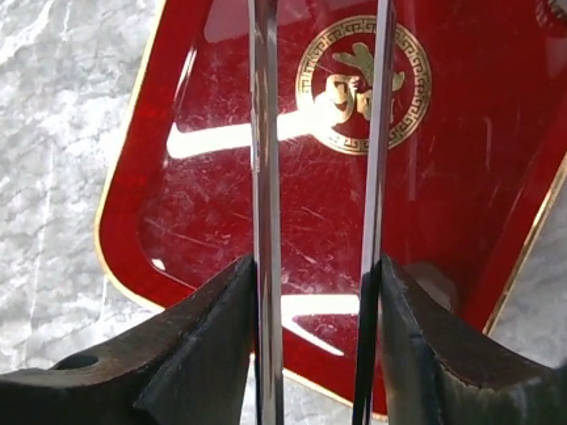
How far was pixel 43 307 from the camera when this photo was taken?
0.901 feet

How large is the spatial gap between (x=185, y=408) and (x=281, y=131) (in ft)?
0.498

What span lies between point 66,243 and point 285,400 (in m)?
0.132

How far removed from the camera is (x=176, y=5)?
212 millimetres

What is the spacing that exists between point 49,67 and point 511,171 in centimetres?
21.6

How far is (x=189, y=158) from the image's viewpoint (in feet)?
0.771

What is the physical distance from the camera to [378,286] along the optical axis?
0.462 ft

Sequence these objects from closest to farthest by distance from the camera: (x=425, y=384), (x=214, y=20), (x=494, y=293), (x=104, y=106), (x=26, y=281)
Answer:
1. (x=425, y=384)
2. (x=494, y=293)
3. (x=214, y=20)
4. (x=104, y=106)
5. (x=26, y=281)

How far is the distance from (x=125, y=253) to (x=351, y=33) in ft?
0.452

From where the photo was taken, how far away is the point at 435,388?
60mm

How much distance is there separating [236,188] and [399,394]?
0.149 m

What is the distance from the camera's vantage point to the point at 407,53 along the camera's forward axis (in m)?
0.199

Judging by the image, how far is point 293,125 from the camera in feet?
0.715

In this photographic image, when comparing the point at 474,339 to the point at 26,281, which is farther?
the point at 26,281

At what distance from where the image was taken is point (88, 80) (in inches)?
9.81

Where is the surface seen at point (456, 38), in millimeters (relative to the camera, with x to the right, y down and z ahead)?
(67, -67, 193)

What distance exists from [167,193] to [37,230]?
7.7cm

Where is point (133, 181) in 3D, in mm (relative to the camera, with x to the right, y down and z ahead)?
(-66, -14, 235)

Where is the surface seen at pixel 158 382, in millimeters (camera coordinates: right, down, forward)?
(-17, 23, 72)

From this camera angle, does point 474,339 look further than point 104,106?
No

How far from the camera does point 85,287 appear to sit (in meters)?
0.265

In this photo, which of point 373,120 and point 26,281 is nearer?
point 373,120

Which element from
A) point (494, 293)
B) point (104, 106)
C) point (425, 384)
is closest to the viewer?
point (425, 384)
